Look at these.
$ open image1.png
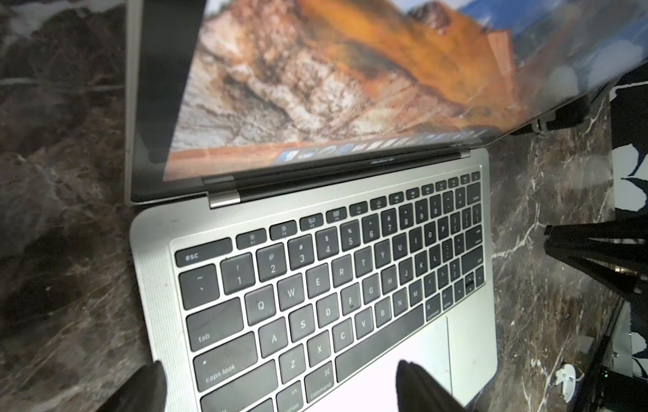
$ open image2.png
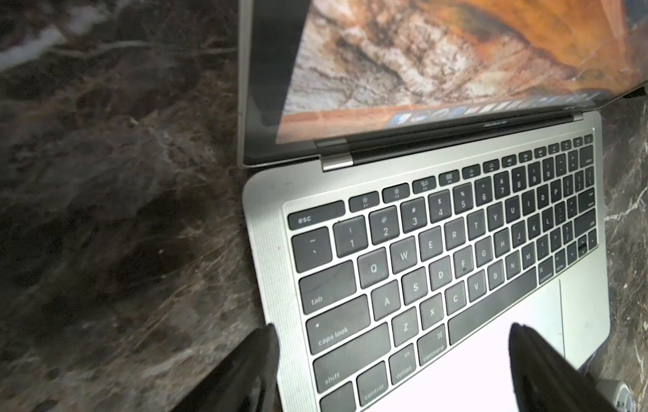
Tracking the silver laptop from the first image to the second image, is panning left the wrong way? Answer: Yes.
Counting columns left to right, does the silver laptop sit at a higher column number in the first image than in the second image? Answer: No.
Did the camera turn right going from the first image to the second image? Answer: No.
